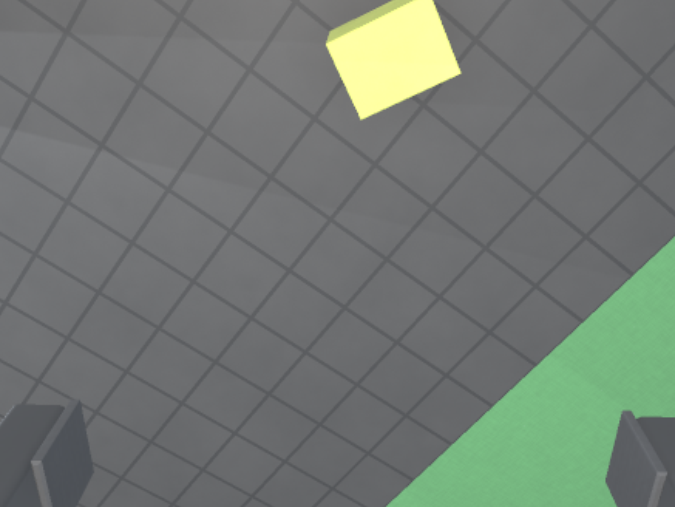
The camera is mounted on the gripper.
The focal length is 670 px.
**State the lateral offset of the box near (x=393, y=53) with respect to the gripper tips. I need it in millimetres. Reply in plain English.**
Something like 19 mm to the right.

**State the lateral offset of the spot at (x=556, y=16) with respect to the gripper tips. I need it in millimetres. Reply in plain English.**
Something like 120 mm to the right.

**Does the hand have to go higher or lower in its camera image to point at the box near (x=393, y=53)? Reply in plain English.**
Up, toward the box near (x=393, y=53).

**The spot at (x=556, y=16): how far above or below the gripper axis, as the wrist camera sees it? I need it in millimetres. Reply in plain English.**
Should be 42 mm up.

